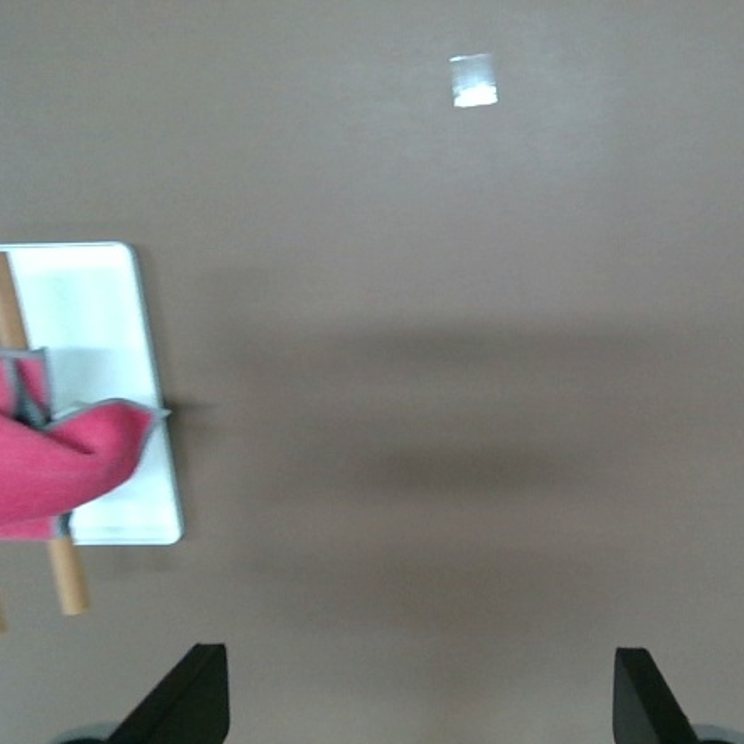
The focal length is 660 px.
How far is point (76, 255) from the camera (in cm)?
46.9
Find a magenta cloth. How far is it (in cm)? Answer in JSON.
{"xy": [5, 452], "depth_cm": 36.3}
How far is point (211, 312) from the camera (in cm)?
48.6
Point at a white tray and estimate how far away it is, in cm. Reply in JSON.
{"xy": [98, 329], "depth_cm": 48.6}
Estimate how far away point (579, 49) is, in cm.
42.7
